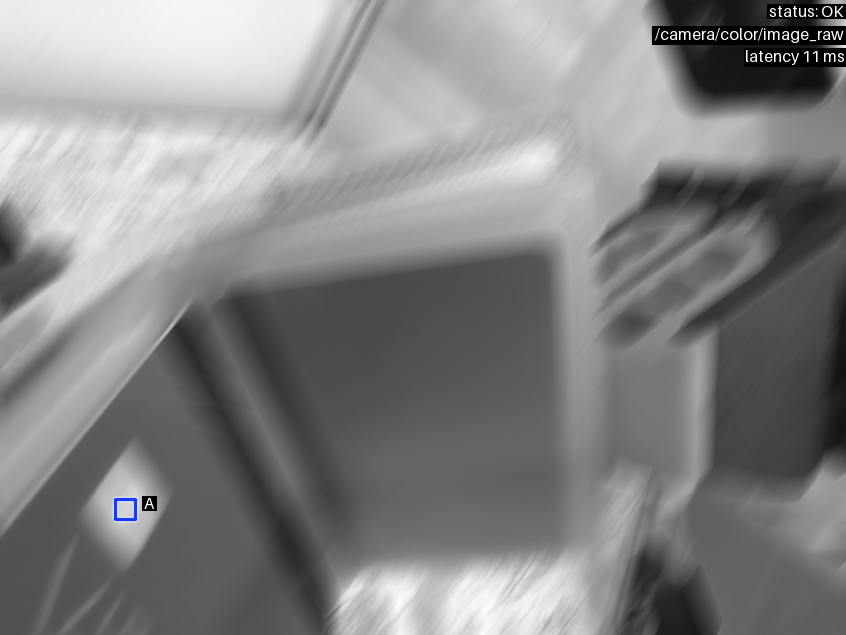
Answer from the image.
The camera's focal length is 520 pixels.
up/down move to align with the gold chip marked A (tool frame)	up 17 millimetres
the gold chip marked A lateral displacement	left 42 millimetres
